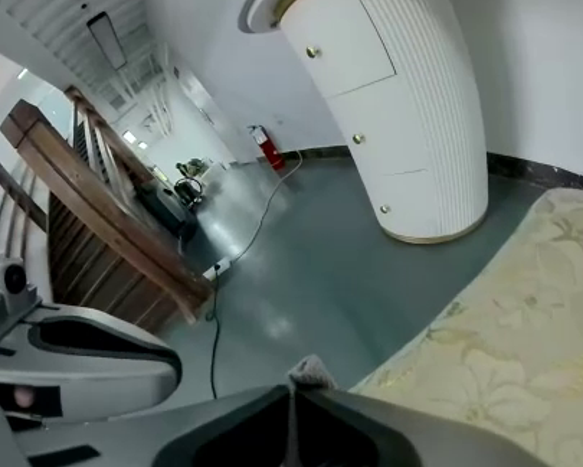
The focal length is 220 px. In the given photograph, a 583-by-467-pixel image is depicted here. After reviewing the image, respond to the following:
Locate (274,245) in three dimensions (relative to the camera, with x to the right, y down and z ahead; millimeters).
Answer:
(-90, 63, 1136)

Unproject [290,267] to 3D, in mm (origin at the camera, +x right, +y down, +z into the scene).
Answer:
(-6, 145, 931)

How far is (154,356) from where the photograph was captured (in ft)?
0.313

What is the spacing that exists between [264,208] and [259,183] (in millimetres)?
620

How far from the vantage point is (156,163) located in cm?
403.6

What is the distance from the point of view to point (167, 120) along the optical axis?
3908 mm

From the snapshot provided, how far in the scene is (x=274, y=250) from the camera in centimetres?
110.3

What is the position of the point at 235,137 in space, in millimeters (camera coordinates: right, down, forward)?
(-776, -1363, 2992)

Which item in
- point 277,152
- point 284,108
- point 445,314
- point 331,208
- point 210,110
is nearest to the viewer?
point 445,314

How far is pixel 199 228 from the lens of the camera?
2279 millimetres

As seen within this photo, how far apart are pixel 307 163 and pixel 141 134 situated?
154.52 inches

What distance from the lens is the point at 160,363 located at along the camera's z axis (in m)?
0.091

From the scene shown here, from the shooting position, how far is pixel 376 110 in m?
0.450

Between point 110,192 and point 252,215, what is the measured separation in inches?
38.27

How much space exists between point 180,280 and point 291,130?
143.6cm

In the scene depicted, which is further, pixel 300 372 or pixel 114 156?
pixel 114 156

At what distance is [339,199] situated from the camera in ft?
3.700

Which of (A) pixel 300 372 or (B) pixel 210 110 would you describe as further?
(B) pixel 210 110

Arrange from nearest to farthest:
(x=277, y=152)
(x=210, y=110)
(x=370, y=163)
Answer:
(x=370, y=163), (x=277, y=152), (x=210, y=110)

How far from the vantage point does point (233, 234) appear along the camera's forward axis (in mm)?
1578

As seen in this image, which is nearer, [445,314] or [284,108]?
[445,314]

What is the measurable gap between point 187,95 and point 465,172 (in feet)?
13.265

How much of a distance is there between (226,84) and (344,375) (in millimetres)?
2559
